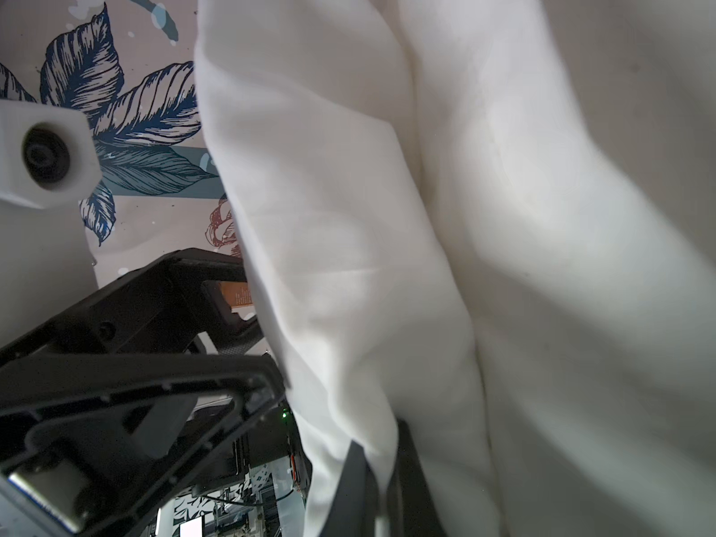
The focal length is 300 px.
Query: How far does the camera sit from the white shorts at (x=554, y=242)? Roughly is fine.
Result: The white shorts at (x=554, y=242) sits about 2in away.
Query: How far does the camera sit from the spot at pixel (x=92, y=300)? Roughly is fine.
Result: The spot at pixel (x=92, y=300) sits about 5in away.
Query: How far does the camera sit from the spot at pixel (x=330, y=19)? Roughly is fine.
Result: The spot at pixel (x=330, y=19) sits about 3in away.
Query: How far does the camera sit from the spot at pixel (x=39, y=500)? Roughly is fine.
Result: The spot at pixel (x=39, y=500) sits about 4in away.
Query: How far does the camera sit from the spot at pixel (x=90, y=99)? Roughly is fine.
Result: The spot at pixel (x=90, y=99) sits about 19in away.
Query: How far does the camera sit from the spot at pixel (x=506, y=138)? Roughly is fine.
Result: The spot at pixel (x=506, y=138) sits about 2in away.
